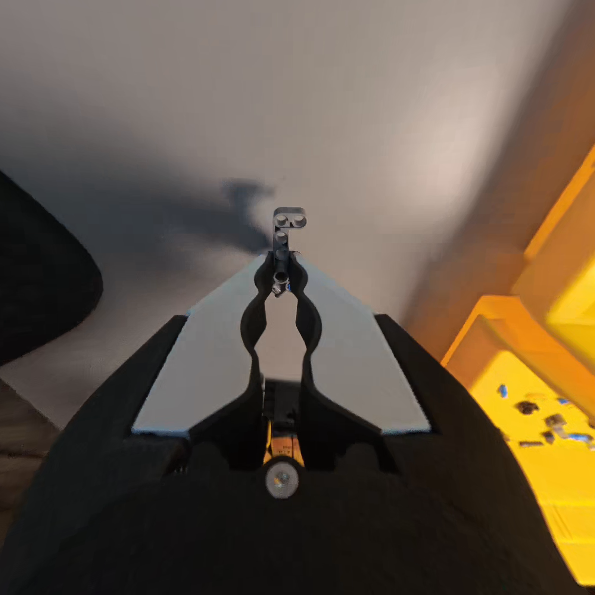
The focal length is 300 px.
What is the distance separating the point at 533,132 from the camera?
0.445ft

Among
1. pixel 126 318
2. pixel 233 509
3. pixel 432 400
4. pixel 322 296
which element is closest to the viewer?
pixel 233 509

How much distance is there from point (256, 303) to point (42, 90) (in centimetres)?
12.8

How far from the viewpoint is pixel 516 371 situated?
0.242 metres

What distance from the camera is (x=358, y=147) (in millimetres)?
137

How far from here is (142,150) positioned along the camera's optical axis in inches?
5.25

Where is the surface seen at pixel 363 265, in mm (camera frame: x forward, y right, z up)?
(180, 39, 19)

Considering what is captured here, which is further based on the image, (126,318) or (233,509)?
(126,318)

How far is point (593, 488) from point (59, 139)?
0.487 meters

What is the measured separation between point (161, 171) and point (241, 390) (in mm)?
120

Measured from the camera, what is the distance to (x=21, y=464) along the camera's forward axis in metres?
1.867

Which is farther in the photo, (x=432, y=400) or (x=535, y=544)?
(x=432, y=400)

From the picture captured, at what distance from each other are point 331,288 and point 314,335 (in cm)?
2.2

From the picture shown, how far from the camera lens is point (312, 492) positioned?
0.169ft

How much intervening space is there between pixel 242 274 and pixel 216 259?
66 mm

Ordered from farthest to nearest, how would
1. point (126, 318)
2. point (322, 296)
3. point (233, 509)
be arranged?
point (126, 318) → point (322, 296) → point (233, 509)

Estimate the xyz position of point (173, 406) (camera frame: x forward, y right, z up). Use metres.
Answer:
(0.068, -0.028, -0.024)

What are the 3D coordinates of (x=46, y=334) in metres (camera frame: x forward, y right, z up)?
(0.182, -0.158, -0.023)

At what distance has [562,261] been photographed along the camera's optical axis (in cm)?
13.2

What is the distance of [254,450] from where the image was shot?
0.684ft

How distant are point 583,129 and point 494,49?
5.8cm

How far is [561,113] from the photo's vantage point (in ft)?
0.430
